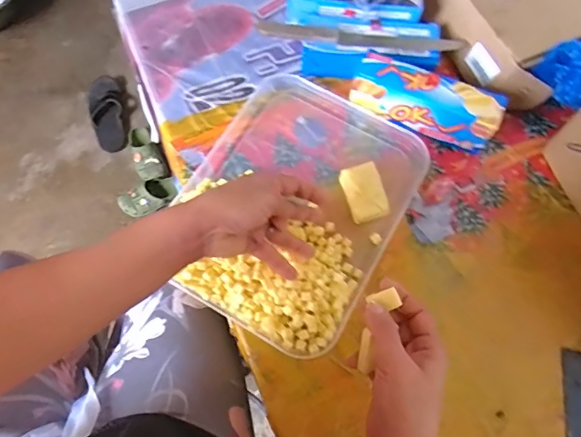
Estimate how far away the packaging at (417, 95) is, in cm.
56.0
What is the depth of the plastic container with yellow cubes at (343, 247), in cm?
52.4
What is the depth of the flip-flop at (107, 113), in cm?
144.7
